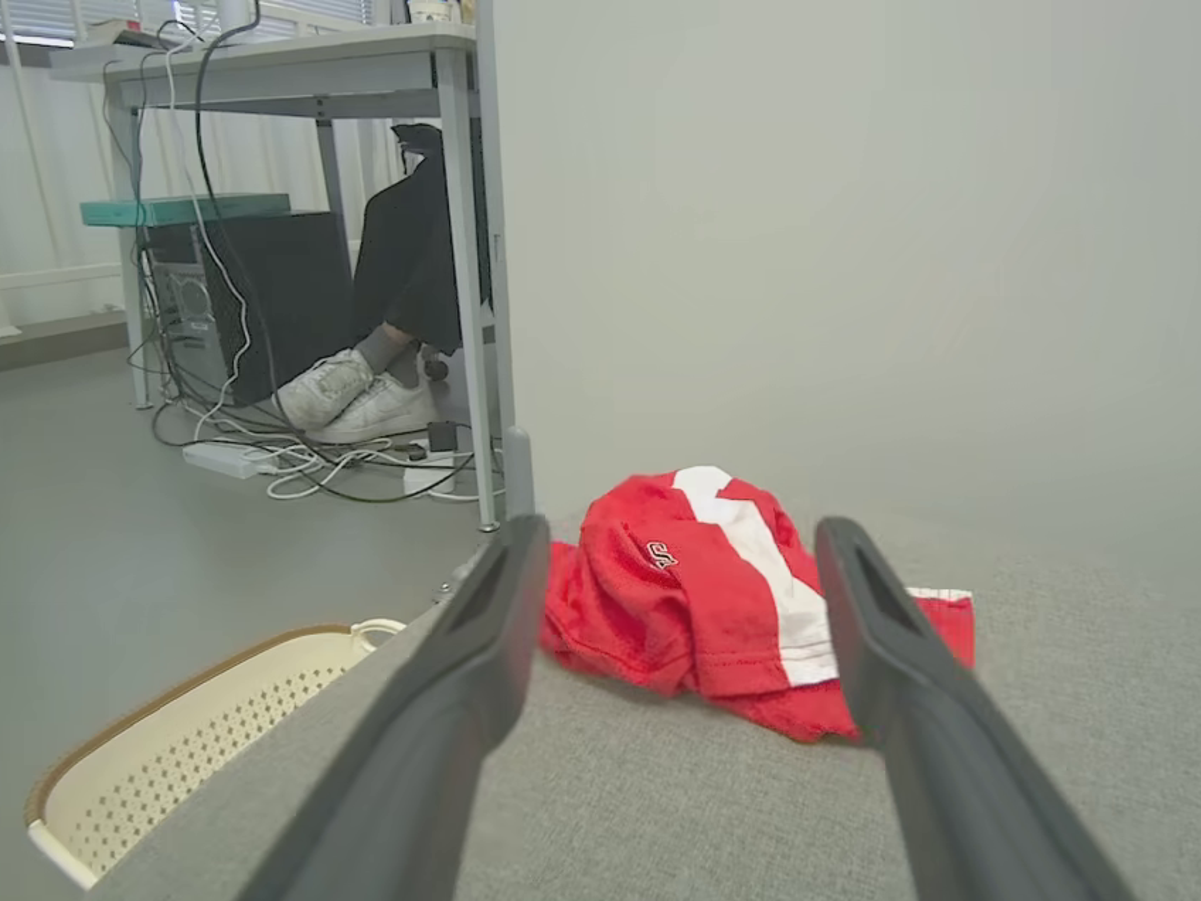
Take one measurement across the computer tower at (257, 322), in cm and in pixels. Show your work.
Physical span ≈ 43.9 cm
Opposite edges: (242, 217), (268, 396)
Span in the image = √((268 - 242)² + (396 - 217)²) = 181 px
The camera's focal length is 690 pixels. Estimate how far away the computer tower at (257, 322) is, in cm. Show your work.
Depth = focal length × physical span / span in the image = 690 × 43.9 / 181 = 167.4 cm
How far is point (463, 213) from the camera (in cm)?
106.9
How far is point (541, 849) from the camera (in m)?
0.244
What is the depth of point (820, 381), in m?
0.805
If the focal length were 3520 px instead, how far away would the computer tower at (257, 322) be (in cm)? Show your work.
Depth = focal length × physical span / span in the image = 3520 × 43.9 / 181 = 853.7 cm
